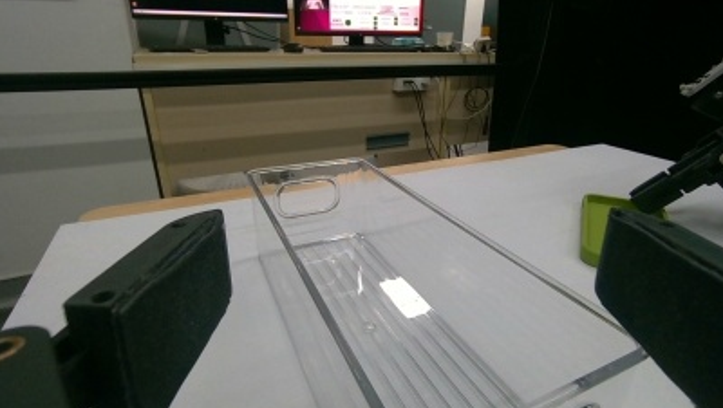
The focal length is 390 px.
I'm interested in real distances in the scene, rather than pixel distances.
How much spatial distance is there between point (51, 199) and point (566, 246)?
1466 mm

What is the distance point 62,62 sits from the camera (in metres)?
1.129

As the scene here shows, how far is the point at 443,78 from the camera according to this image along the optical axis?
171.2 centimetres

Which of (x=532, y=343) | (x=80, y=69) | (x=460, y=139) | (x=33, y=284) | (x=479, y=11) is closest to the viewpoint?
(x=532, y=343)

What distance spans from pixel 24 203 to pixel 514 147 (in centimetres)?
172.4

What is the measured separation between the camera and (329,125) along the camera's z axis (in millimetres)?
1592

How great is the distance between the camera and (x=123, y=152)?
128.2 centimetres

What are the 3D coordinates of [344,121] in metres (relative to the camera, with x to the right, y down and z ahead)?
(-0.070, -0.339, 1.614)

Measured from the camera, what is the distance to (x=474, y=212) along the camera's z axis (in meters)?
0.423

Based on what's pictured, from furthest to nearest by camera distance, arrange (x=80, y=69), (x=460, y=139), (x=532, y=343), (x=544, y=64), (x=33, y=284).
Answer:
(x=460, y=139) → (x=544, y=64) → (x=80, y=69) → (x=33, y=284) → (x=532, y=343)

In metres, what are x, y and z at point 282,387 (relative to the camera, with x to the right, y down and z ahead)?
(-0.042, 0.099, 0.212)

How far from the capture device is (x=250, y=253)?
1.113 ft

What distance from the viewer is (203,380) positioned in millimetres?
218

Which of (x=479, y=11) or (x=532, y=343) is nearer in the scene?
(x=532, y=343)

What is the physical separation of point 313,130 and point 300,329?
1415 millimetres

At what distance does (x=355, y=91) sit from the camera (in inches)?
62.02

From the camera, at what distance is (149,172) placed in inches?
52.62

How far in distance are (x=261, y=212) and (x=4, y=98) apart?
129.2cm

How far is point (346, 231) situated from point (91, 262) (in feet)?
0.699

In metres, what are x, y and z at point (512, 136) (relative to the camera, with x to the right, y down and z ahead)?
(0.631, -0.283, 1.617)

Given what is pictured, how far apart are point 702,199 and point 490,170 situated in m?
0.244

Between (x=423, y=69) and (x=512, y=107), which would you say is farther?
(x=512, y=107)
